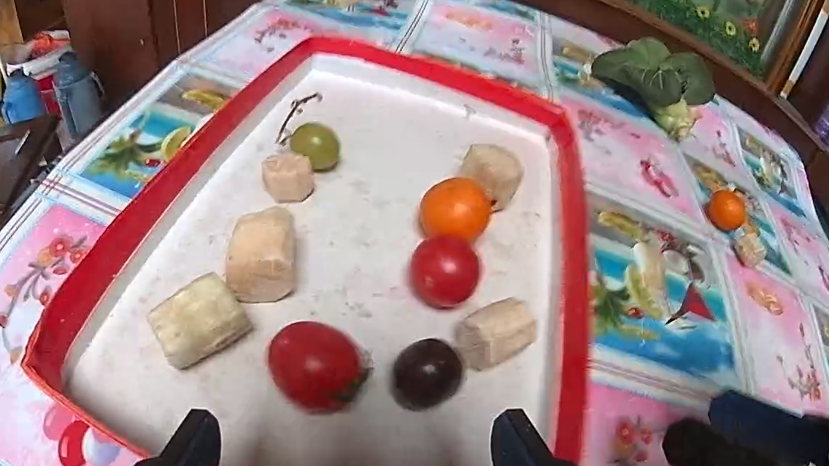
- between the green grape at pixel (314, 141) and the pale cane chunk at pixel (200, 319) which is further from camera
- the green grape
- Set the gripper width for the red tomato at pixel (317, 368): how wide is it?
- about 0.034 metres
- How far is the red tomato at pixel (317, 368) from where the picture was taken?
- about 0.145 metres
